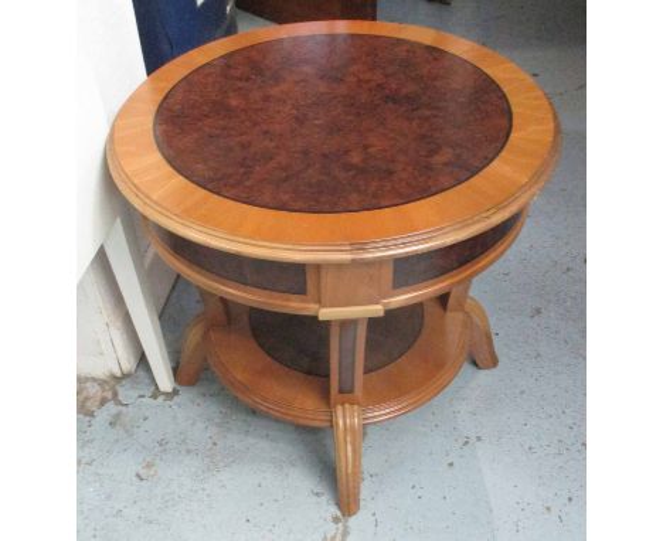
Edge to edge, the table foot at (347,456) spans 0.04 meters.
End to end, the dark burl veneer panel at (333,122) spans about 0.52 meters.
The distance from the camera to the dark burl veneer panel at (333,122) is 1.38 meters.
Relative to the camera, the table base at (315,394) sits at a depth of 1.52 meters.
